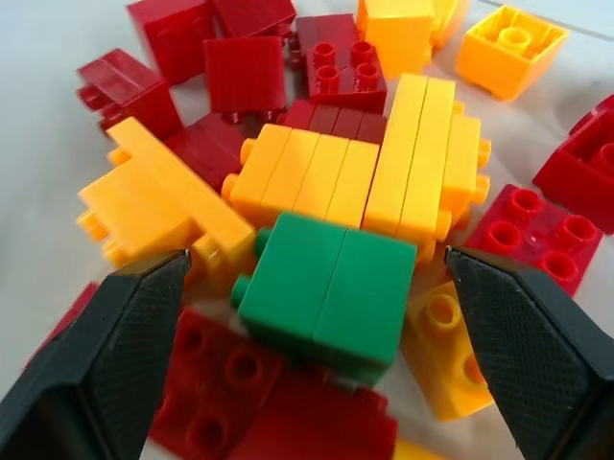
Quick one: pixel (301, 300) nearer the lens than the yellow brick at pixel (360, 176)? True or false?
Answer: true
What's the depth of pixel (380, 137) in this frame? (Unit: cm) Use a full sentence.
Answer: Pixel (380, 137) lies at roughly 13.1 cm from the camera.
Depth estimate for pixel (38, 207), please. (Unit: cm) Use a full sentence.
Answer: Relative to the camera, pixel (38, 207) sits at a depth of 14.0 cm.
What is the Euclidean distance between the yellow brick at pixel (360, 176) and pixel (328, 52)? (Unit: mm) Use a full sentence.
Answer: The distance from the yellow brick at pixel (360, 176) to pixel (328, 52) is 72 mm.
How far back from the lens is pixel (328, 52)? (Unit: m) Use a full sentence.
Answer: Along the camera's viewing axis, pixel (328, 52) is 0.154 m out.
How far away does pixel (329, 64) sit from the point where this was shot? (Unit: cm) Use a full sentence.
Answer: The range from the camera to pixel (329, 64) is 15.1 cm.
